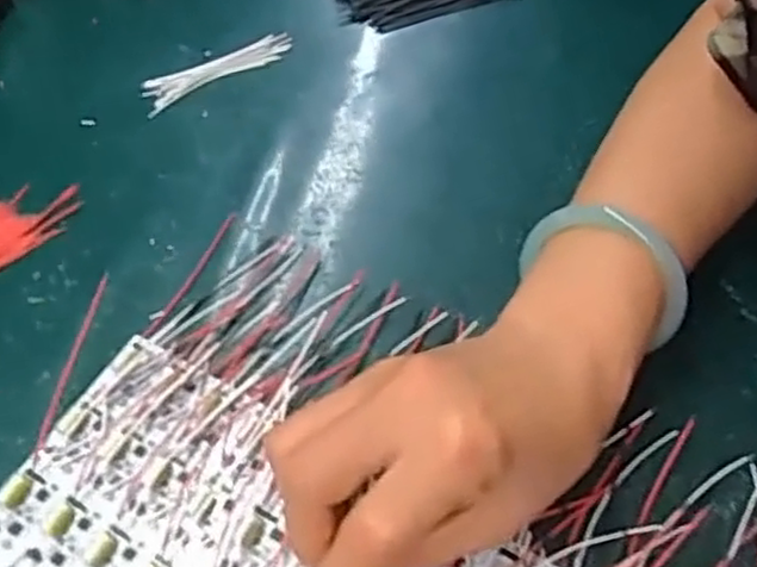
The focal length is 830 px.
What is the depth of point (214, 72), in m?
0.504
